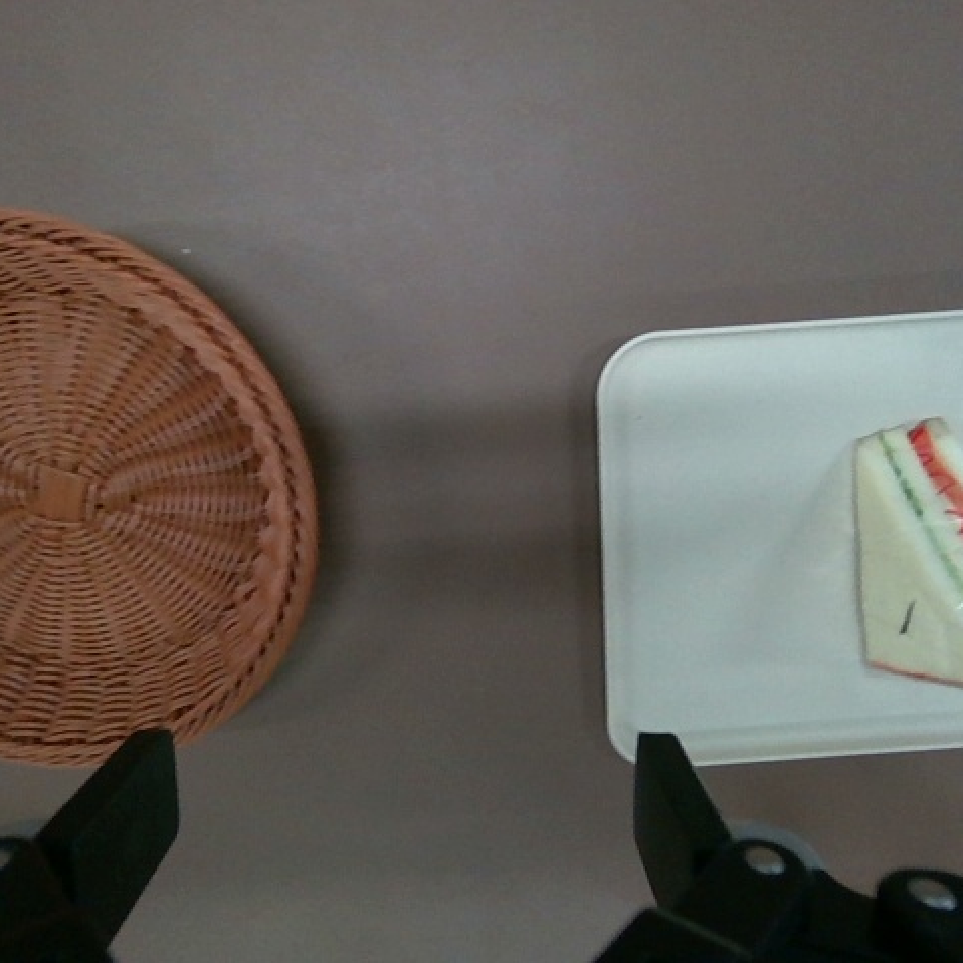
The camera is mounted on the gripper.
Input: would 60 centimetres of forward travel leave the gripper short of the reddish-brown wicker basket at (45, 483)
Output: No.
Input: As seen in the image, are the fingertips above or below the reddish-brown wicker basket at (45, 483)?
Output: Below.
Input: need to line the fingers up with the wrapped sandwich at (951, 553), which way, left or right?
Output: right
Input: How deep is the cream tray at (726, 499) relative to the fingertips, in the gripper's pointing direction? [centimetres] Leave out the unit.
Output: 28.5
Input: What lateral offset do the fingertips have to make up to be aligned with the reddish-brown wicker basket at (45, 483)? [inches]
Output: 8.8 to the left
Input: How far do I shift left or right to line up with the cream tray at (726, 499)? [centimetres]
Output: 16.1 to the right
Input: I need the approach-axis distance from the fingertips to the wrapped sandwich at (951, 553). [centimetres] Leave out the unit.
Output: 22.6
